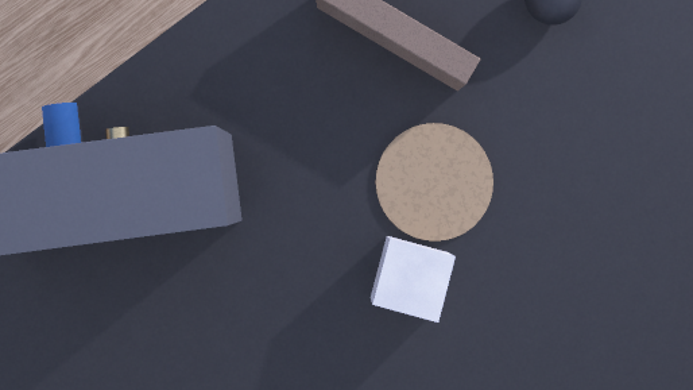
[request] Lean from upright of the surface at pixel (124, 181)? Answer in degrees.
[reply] 90
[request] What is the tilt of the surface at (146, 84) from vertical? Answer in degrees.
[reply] 90
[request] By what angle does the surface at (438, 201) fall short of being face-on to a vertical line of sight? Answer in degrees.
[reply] 0
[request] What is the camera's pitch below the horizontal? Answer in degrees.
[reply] 89
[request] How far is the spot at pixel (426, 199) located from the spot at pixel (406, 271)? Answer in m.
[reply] 0.07
